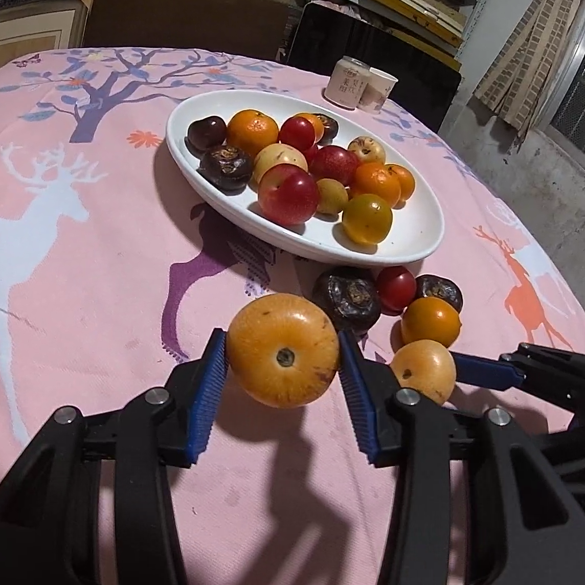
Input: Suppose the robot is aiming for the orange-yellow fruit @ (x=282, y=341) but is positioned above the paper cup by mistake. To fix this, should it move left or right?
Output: left
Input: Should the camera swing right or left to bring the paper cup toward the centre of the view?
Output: right
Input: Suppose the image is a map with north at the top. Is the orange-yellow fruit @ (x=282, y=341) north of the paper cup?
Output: no
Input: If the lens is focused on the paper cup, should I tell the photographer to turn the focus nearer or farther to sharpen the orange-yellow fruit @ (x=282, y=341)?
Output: nearer
